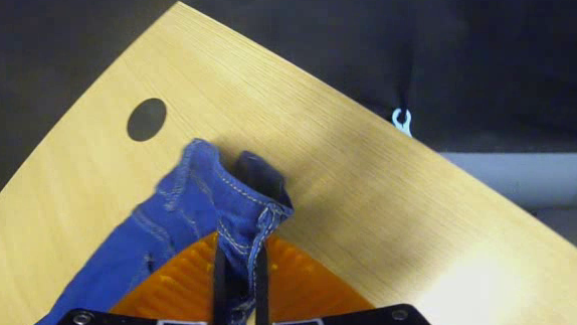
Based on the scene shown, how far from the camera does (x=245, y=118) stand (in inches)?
10.58

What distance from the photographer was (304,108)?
9.97 inches

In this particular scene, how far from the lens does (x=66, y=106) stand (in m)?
0.354

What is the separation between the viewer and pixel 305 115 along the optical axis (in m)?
0.252

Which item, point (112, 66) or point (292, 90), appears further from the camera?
point (112, 66)

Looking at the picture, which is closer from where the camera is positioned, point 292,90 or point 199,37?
point 292,90

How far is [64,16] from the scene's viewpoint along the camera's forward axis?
0.829 ft

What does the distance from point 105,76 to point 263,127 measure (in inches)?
9.91

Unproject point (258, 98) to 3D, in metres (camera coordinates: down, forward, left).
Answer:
(-0.062, 0.270, 0.025)

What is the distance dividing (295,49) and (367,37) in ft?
0.413

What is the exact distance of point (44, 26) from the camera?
242 mm

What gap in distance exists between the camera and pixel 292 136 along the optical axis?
0.820 feet

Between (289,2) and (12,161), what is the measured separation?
0.496m

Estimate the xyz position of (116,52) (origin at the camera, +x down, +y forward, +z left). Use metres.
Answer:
(-0.154, 0.349, 0.221)

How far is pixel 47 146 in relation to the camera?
0.354 metres

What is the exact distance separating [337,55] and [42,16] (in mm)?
455

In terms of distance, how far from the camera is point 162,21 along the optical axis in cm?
35.4

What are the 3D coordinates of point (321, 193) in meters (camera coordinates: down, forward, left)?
(0.026, 0.231, -0.024)

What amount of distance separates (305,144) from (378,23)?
1.084 feet

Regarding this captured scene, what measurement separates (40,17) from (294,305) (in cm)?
36.3
